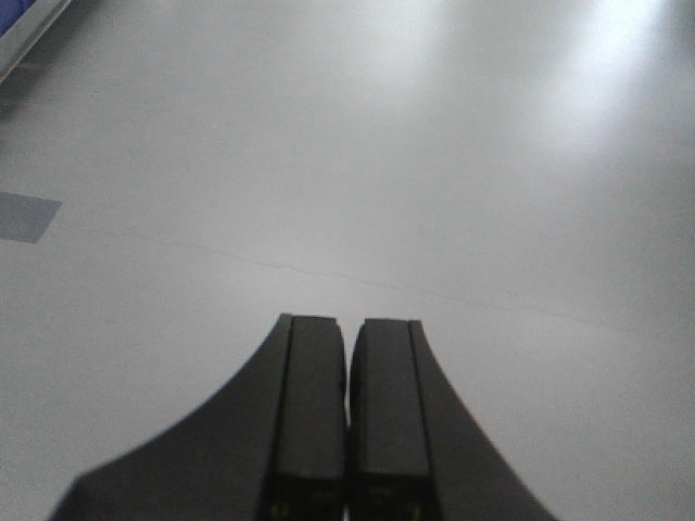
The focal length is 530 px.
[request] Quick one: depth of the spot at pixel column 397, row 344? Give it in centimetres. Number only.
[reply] 10.7
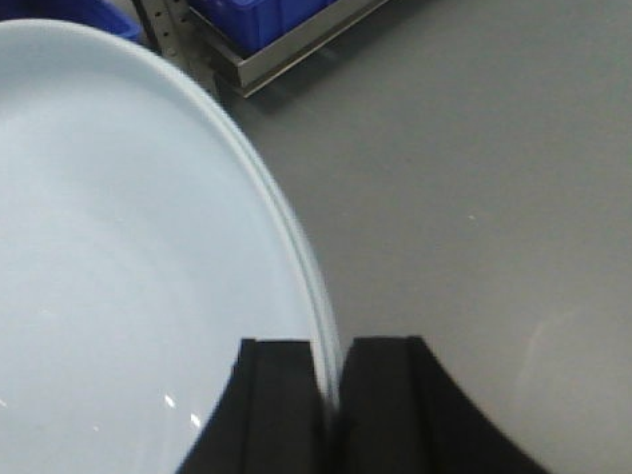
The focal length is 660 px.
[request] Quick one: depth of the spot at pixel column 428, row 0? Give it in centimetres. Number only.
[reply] 192.9
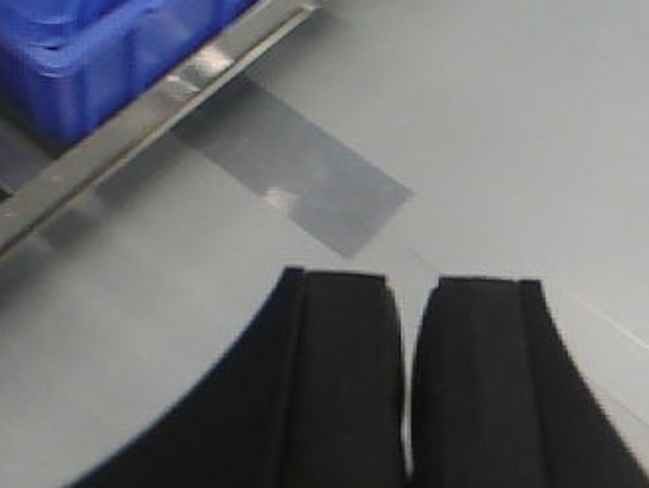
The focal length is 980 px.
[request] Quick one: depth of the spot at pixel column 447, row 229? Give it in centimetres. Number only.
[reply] 128.0
